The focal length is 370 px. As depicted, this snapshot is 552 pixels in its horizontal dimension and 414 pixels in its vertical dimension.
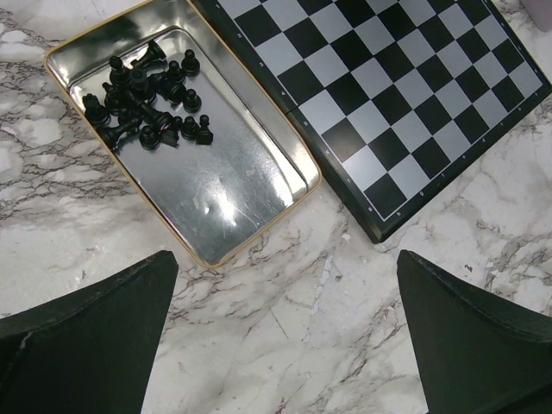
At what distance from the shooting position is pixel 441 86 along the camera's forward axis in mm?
364

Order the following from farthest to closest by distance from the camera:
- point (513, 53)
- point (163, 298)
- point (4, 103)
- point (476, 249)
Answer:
1. point (513, 53)
2. point (476, 249)
3. point (4, 103)
4. point (163, 298)

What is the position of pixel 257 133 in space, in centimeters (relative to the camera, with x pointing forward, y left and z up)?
(33.6, 1.6, 6.6)

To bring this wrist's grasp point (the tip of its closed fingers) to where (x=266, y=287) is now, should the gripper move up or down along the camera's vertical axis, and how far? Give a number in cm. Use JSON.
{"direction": "down", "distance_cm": 4.8}

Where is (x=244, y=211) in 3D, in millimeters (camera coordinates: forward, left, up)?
(323, 26, -4)

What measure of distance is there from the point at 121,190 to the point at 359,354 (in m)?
0.246

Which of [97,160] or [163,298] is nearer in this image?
[163,298]

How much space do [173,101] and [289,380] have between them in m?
0.253

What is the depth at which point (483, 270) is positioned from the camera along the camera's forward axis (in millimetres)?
360

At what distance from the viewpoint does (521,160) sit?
39.0cm

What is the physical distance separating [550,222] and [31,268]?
0.493 m

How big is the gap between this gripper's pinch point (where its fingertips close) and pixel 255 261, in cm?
17.5

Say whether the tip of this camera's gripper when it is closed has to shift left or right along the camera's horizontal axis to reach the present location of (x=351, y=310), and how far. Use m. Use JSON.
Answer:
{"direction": "right", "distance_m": 0.064}

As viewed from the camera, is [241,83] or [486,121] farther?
[486,121]

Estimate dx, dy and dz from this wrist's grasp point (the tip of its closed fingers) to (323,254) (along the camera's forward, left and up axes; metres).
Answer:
(0.184, -0.039, -0.022)

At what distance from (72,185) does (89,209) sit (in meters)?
0.023

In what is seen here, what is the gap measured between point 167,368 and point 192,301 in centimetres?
5.4

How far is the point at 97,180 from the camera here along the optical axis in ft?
1.012

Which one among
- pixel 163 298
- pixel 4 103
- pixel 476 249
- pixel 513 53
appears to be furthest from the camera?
pixel 513 53

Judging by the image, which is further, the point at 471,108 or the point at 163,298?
the point at 471,108

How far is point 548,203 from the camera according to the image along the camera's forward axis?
1.270ft

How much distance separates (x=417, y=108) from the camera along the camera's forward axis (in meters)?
0.355

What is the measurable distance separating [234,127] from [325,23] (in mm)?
133

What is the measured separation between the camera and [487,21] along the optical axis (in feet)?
1.279

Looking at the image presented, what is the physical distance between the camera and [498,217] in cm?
37.3

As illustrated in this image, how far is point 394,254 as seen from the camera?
1.131 ft

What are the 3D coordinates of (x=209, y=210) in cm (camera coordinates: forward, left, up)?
(31.8, 5.5, -0.3)
